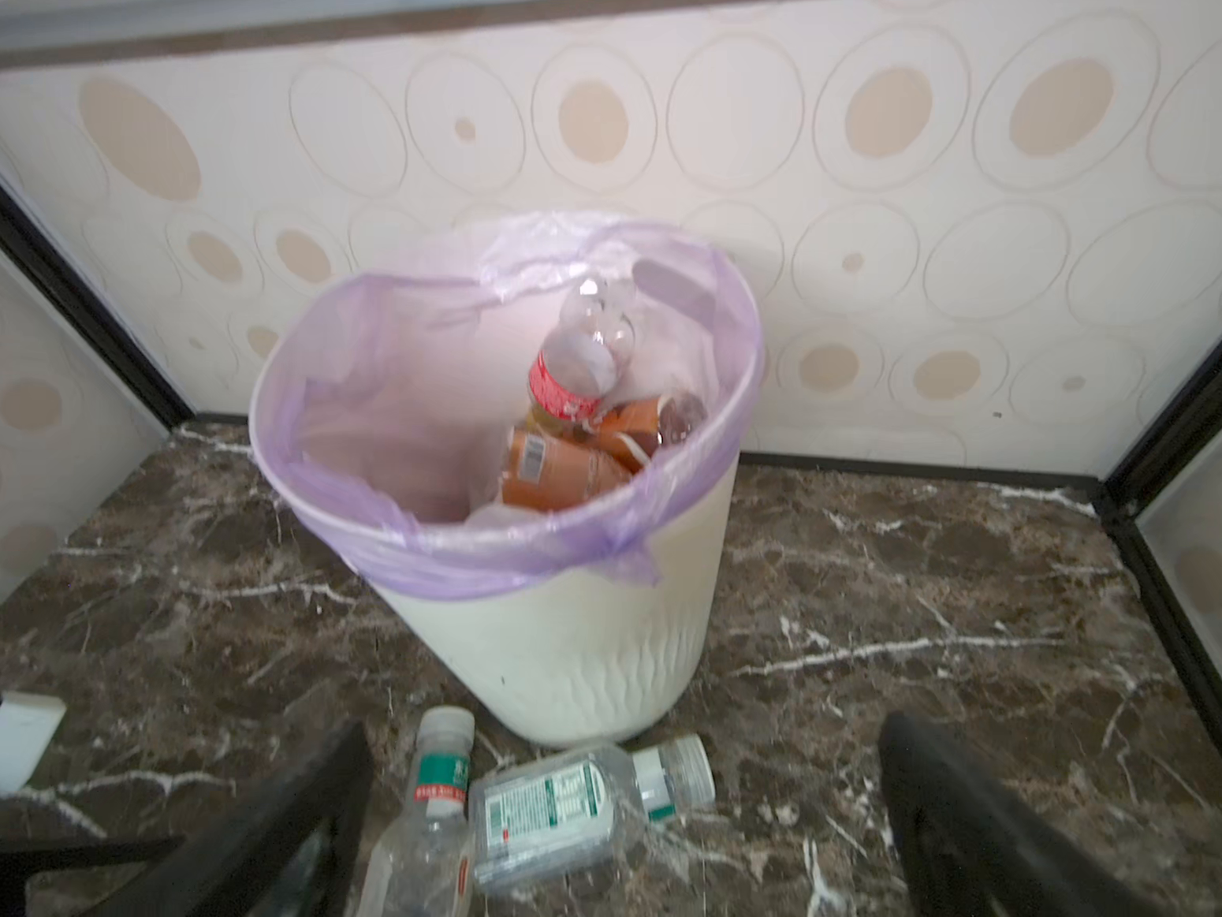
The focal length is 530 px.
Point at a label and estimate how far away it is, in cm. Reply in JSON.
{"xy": [549, 810], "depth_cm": 33.7}
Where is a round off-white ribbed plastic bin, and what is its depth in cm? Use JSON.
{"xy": [575, 655], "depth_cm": 27.5}
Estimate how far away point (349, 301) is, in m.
0.319
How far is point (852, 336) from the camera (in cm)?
51.8
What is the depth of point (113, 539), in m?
0.602
